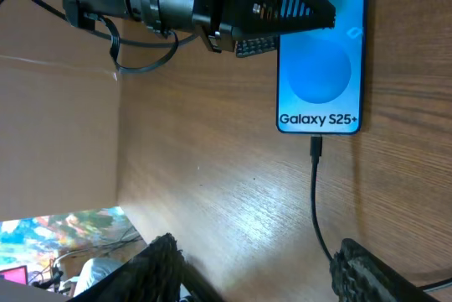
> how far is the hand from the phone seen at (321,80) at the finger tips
7.6 inches
